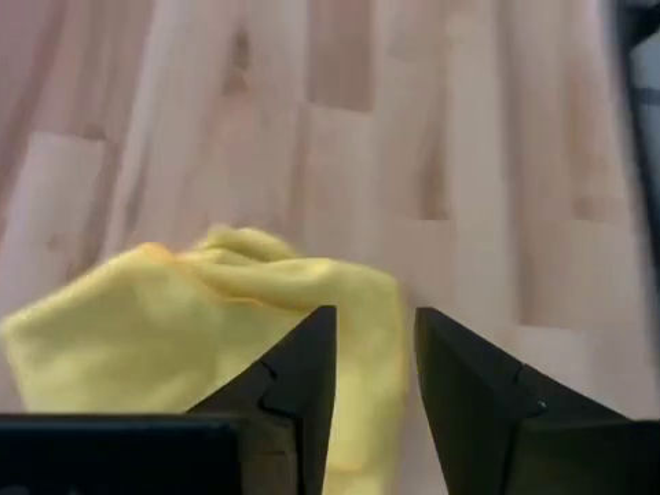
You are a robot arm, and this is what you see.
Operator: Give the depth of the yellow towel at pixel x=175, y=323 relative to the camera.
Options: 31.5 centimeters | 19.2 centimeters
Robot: 19.2 centimeters
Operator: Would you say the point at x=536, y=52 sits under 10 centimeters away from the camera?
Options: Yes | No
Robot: No
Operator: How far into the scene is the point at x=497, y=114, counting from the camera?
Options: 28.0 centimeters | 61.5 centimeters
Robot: 28.0 centimeters
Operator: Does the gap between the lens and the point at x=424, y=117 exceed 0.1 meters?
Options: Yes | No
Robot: Yes
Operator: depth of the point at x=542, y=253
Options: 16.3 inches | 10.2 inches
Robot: 10.2 inches
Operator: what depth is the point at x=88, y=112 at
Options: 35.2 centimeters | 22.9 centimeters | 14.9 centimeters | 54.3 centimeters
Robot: 22.9 centimeters
